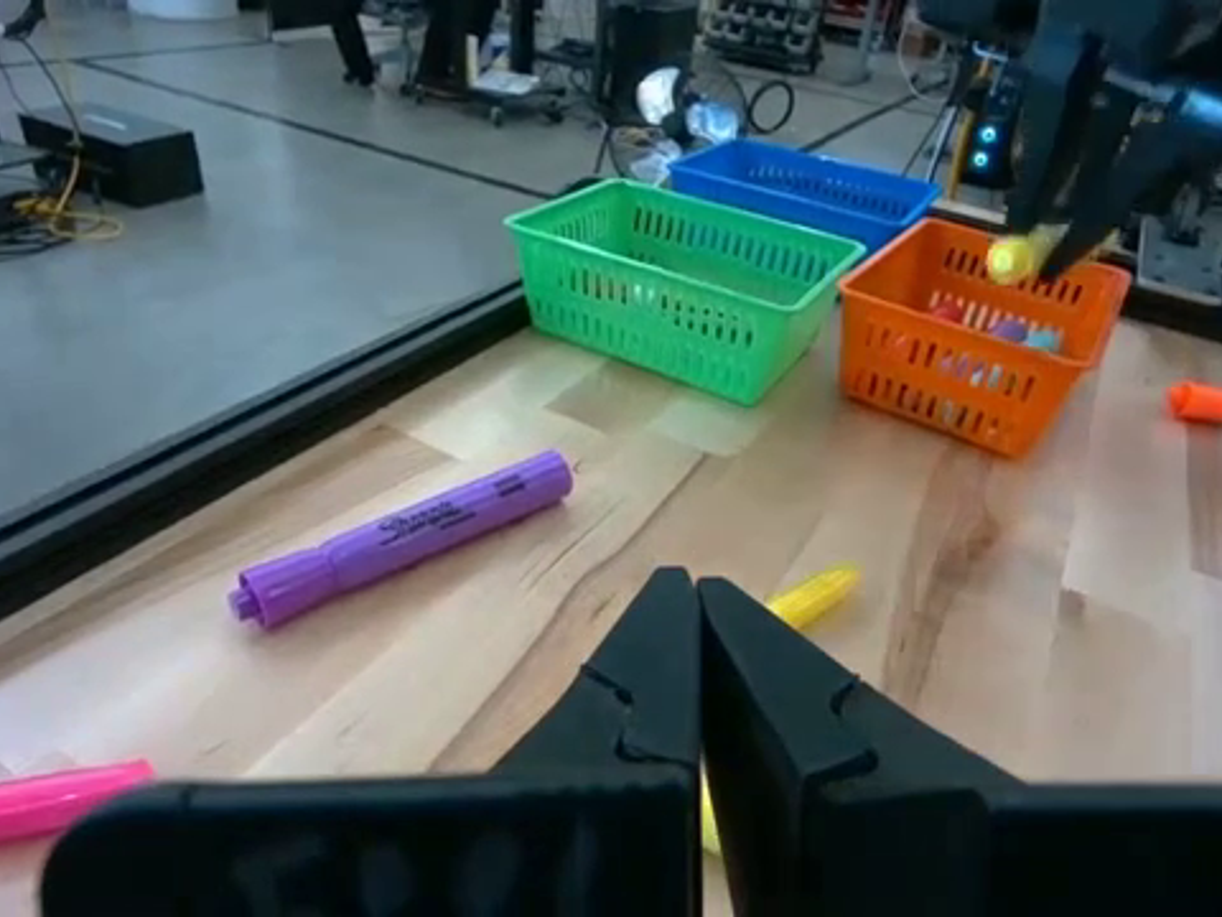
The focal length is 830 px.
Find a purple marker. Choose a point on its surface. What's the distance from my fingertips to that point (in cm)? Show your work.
Where the fingertips would meet: at (704, 610), depth ≈ 11.0 cm
Purple marker: at (406, 533), depth ≈ 26.6 cm
Ahead = object depth - fingertip depth = 26.6 - 11.0 = 15.6 cm
Right of the fingertips ≈ -8.2 cm
Down from the fingertips ≈ 0.3 cm
Total distance = √(ahead² + right² + down²) = √(15.6² + (-8.2)² + 0.3²) = 17.6 cm
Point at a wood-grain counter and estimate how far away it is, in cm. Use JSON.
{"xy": [1131, 666], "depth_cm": 27.0}
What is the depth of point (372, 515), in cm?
29.4
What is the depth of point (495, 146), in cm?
361.8
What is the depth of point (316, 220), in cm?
273.0
